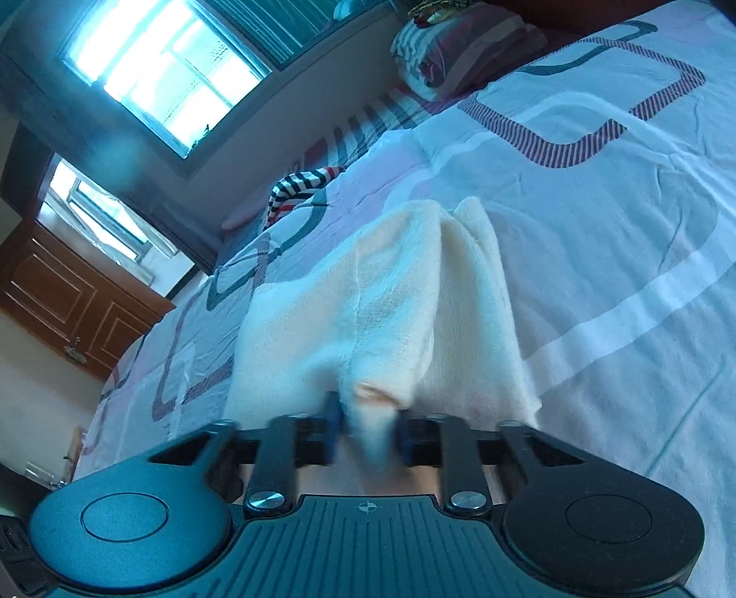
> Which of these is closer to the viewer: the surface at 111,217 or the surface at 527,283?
The surface at 527,283.
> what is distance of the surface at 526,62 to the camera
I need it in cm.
83.8 centimeters.
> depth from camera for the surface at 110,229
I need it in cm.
337.2 centimeters.
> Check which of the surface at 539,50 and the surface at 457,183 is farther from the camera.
The surface at 539,50.
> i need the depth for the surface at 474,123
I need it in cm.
30.9 centimeters.
